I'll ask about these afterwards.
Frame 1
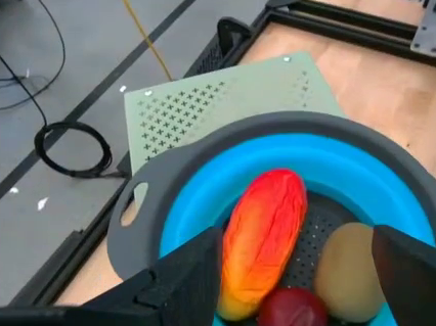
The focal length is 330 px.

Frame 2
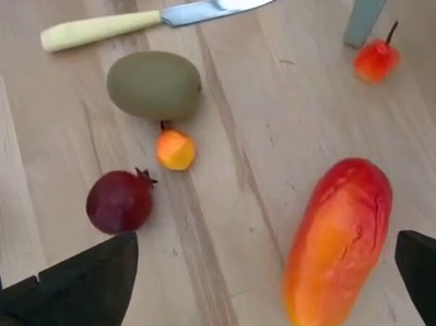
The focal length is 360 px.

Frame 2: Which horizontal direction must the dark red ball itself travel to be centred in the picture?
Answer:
Right
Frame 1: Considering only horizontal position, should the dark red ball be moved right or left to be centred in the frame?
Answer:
Left
